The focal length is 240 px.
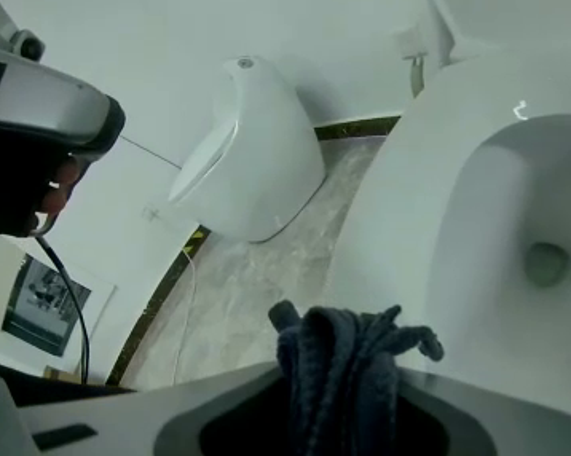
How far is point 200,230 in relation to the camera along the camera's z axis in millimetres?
1621

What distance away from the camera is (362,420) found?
0.06 meters

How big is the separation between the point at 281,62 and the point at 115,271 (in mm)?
1538

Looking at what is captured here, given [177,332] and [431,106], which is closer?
[431,106]

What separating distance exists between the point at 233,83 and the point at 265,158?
294 millimetres

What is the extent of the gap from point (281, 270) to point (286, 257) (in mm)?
56

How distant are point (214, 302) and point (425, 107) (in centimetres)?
114.1

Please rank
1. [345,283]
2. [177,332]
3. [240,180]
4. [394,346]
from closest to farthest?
1. [394,346]
2. [345,283]
3. [240,180]
4. [177,332]

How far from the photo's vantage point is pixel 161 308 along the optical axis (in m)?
1.56

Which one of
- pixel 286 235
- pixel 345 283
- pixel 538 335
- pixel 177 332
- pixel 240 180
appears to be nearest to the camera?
pixel 345 283

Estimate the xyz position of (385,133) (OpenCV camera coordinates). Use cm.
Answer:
(42.2, -42.3, 95.9)

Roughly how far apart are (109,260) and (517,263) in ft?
6.13

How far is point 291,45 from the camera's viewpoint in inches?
34.75

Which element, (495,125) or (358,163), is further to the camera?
(358,163)

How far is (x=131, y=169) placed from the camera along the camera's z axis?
1.37 m

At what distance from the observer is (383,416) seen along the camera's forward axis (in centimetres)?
6.1

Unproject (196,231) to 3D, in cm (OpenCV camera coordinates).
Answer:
(-59.6, 2.3, 161.0)

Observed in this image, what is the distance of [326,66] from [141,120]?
3.651 feet

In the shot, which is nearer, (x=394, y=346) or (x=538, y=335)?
(x=394, y=346)

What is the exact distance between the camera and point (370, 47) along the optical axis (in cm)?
67.1

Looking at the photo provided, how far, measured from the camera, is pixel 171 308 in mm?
1444

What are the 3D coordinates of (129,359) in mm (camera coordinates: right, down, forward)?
(-1169, 924, 1505)

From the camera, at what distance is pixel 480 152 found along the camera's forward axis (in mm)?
185
